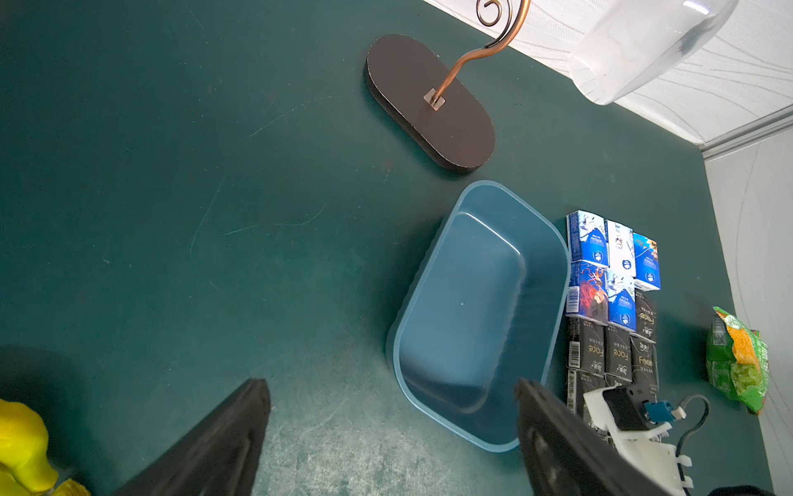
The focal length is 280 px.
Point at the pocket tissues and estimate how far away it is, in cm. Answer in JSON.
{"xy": [614, 299], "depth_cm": 39.4}
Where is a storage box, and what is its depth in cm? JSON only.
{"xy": [464, 301], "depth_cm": 34.5}
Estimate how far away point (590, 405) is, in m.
0.278
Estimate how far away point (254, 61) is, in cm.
33.5
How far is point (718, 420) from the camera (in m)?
0.435
